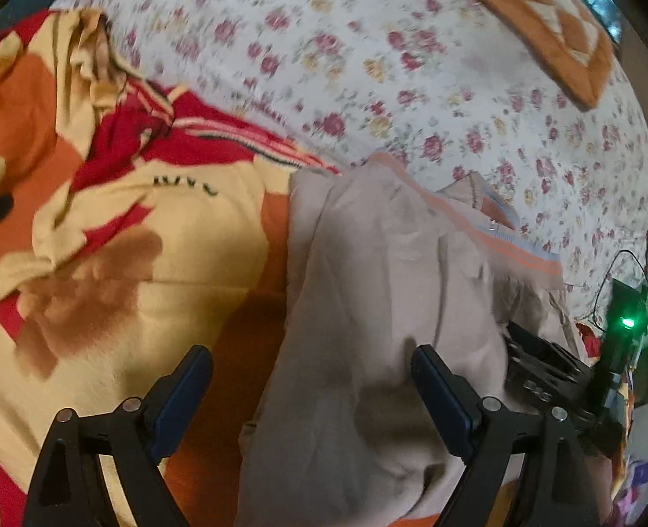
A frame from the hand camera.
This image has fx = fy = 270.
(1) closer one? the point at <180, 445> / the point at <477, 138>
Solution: the point at <180, 445>
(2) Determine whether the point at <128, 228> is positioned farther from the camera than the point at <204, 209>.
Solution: no
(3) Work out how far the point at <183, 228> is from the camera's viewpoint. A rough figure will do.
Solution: approx. 15 centimetres
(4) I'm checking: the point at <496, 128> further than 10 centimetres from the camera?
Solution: yes
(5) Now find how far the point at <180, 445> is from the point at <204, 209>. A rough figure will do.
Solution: approx. 14 centimetres
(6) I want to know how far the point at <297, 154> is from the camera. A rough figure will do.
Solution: approx. 26 centimetres
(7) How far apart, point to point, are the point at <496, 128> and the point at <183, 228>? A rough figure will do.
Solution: approx. 35 centimetres
